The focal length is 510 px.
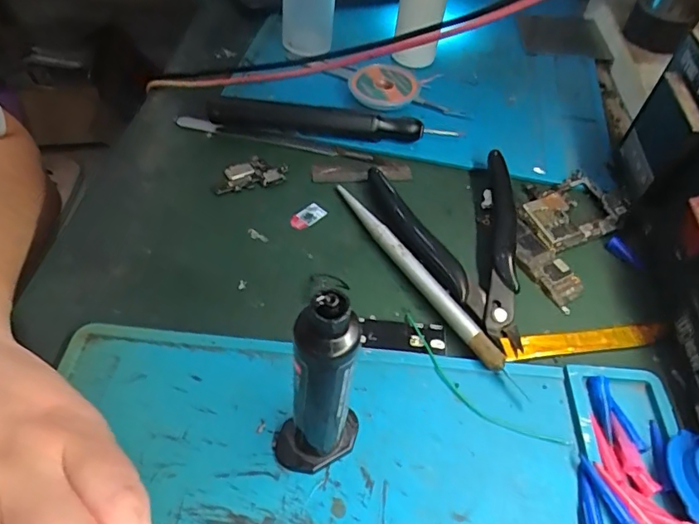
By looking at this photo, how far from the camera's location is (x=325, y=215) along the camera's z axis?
10.65 inches

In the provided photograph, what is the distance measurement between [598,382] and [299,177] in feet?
0.59

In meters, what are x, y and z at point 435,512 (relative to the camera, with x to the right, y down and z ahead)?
(0.031, 0.089, 0.181)

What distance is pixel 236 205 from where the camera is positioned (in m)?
0.27

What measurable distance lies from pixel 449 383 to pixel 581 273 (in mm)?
96

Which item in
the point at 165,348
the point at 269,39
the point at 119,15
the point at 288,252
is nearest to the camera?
the point at 165,348

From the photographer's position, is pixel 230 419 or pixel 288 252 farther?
pixel 288 252

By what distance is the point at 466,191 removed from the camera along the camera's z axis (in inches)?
11.35

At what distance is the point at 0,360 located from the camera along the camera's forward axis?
0.570 feet

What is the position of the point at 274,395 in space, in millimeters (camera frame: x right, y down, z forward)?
(-30, 53, 205)

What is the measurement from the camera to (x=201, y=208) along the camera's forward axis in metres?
0.27

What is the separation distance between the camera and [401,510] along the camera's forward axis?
18.1 cm

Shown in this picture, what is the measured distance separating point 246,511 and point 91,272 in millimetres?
133

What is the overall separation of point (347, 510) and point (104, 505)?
3.14 inches

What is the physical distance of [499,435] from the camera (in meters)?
0.20

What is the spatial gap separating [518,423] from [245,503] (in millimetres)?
109

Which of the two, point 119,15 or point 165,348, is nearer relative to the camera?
point 165,348

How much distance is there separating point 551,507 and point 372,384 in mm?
78

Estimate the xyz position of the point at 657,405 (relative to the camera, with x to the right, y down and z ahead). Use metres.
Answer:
(0.126, 0.058, 0.209)

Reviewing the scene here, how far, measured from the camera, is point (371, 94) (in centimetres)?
31.7

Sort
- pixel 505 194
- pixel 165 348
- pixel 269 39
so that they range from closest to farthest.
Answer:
pixel 165 348, pixel 505 194, pixel 269 39

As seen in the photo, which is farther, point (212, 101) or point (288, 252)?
point (212, 101)

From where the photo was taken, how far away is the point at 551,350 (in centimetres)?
22.8
